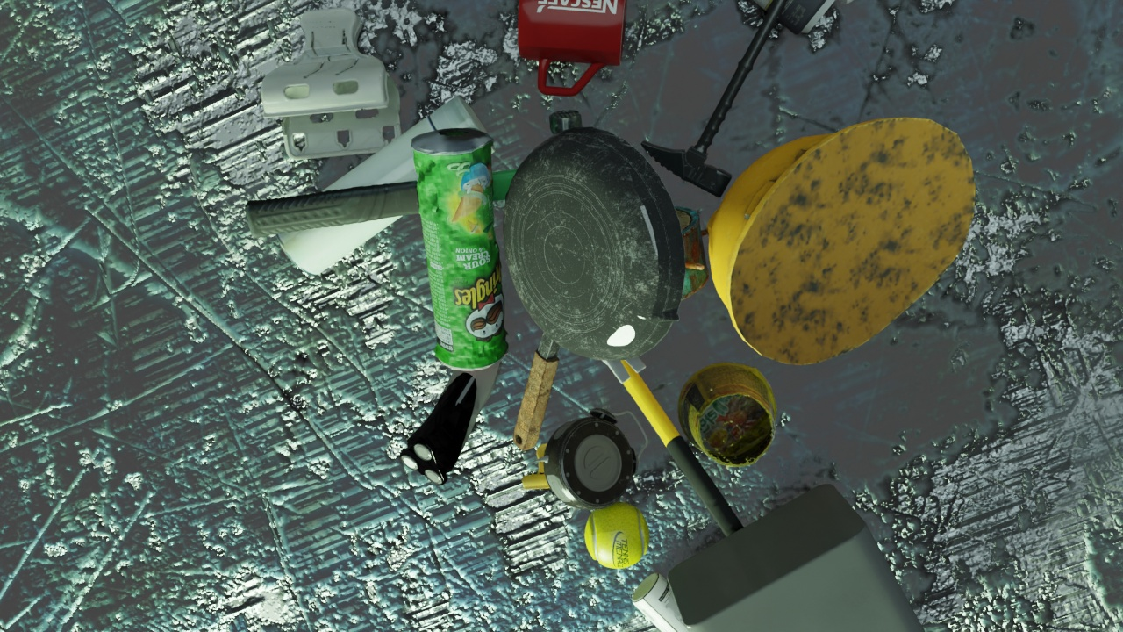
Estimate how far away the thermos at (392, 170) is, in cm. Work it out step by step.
Edge pixels: (287, 257), (477, 118)
True size parallel to the image plane ≈ 23.6 cm
Apparent size = √((477 - 287)² + (257 - 118)²) = 235 px
Focal length ≈ 810 px
Depth = focal length · true size / apparent size = 810 · 23.6 / 235 = 81.3 cm
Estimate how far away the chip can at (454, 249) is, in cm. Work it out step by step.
Edge pixels: (451, 128), (477, 370)
True size parallel to the image plane ≈ 22.5 cm
Apparent size = √((477 - 451)² + (370 - 128)²) = 243 px
Depth = focal length · true size / apparent size = 810 · 22.5 / 243 = 75.0 cm
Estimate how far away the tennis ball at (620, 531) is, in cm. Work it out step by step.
Edge pixels: (618, 502), (618, 569)
True size parallel to the image plane ≈ 6.7 cm
Apparent size = 569 - 502 = 67 px
Depth = focal length · true size / apparent size = 810 · 6.7 / 67 = 81.0 cm
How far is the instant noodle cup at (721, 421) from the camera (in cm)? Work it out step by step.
Edge pixels: (727, 362), (727, 467)
True size parallel to the image plane ≈ 10.0 cm
Apparent size = 467 - 362 = 105 px
Depth = focal length · true size / apparent size = 810 · 10.0 / 105 = 77.1 cm
